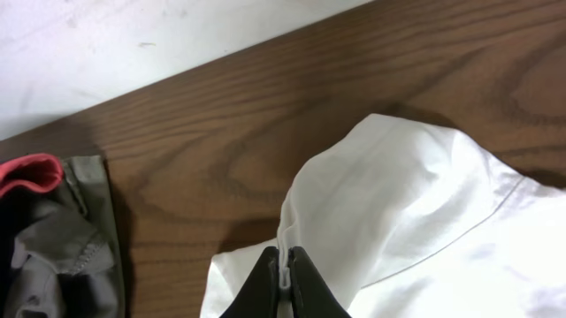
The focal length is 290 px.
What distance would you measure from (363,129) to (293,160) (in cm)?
5.6

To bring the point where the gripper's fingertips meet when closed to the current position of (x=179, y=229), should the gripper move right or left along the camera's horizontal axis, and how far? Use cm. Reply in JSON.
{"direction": "left", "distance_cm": 8.4}

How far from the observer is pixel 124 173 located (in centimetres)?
25.5

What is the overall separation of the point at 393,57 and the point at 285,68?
3.27 inches

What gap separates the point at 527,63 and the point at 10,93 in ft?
1.297

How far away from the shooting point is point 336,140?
0.689ft

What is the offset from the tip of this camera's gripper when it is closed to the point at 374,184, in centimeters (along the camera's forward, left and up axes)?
(8.8, -5.8, 1.8)

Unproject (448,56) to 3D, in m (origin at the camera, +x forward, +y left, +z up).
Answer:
(0.200, -0.115, 0.072)

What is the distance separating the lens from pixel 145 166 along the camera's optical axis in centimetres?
25.1

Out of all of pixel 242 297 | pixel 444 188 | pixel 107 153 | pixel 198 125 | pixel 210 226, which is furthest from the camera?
pixel 107 153

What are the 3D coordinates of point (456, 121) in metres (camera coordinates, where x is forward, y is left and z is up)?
(0.191, -0.115, 0.025)

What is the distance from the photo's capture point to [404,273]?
0.172m

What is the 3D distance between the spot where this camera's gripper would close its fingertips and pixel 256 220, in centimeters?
12.2

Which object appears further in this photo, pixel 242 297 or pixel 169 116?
pixel 169 116

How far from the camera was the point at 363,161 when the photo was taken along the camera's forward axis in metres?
0.190

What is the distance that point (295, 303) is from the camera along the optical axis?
0.066m

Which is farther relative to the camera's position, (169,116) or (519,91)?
(169,116)

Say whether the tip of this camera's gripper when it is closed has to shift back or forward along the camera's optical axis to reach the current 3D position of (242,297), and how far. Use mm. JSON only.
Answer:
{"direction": "back", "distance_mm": 33}

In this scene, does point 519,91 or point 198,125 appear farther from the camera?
point 198,125

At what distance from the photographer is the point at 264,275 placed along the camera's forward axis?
7.2cm

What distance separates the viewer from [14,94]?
24.3 centimetres

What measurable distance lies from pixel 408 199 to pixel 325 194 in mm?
51

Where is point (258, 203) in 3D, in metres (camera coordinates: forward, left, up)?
(0.217, 0.020, -0.033)

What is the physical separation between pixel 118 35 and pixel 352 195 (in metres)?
0.200

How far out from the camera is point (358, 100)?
8.32 inches

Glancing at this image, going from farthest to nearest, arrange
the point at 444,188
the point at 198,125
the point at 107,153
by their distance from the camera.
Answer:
the point at 107,153
the point at 198,125
the point at 444,188

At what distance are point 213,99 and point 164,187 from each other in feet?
0.282
